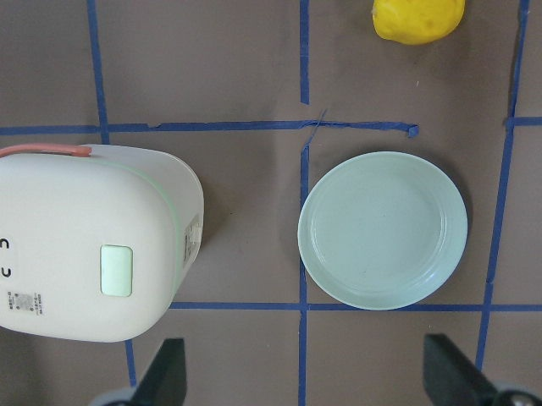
Query: Forward gap along the approach axis between gripper tips and the button? No need to be exact.
Result: That'd be 0.16 m.
Query: Is the target, the button, left or right of where the fingers are?
Result: For the button, it's left.
